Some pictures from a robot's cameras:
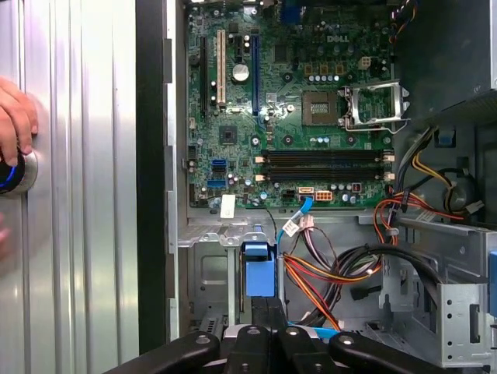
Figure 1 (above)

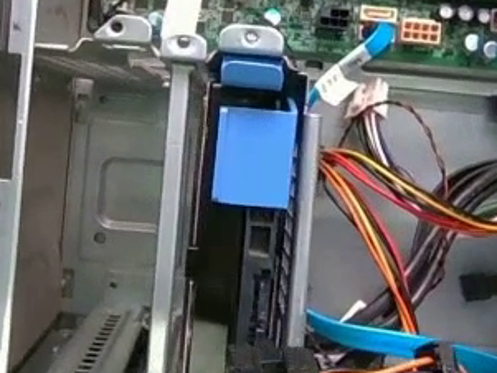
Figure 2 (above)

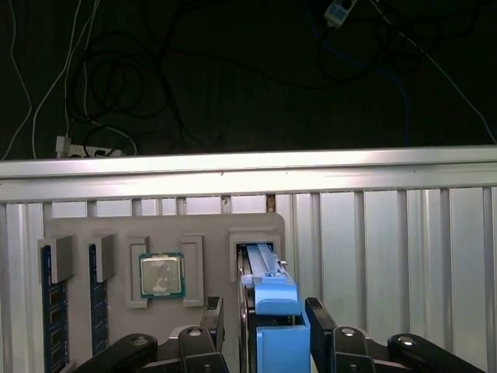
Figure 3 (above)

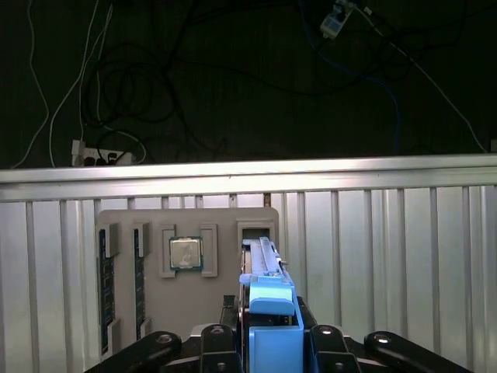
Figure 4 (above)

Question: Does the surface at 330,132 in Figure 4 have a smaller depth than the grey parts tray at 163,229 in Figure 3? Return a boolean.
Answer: False

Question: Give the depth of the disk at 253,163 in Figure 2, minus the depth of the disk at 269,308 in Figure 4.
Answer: 51 millimeters.

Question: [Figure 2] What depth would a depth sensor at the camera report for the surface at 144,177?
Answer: 331 millimeters.

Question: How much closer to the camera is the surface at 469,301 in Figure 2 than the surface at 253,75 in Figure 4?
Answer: 845 millimeters.

